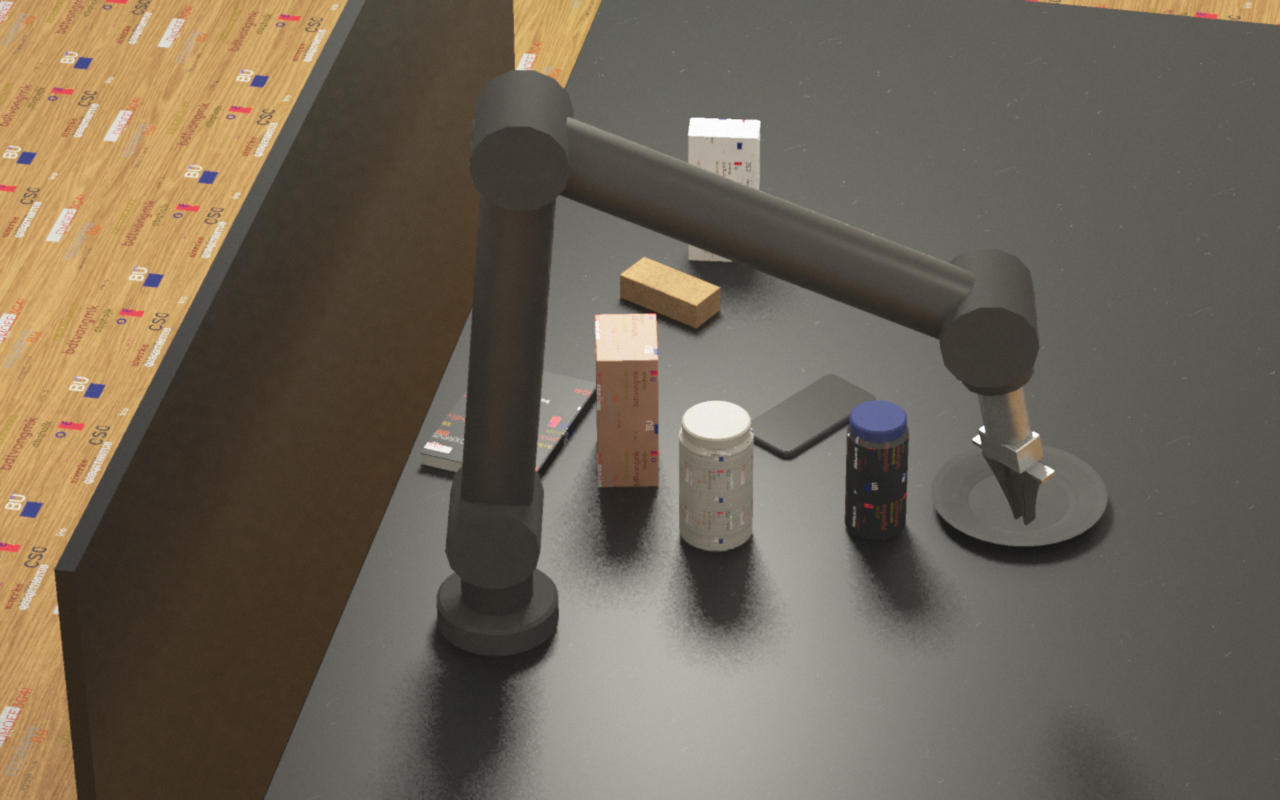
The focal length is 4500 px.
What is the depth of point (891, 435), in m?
4.73
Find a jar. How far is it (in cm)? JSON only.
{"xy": [716, 476], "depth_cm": 473.6}
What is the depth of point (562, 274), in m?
5.24
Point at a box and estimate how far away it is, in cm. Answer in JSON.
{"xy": [627, 400], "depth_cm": 483.1}
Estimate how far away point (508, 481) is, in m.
4.56
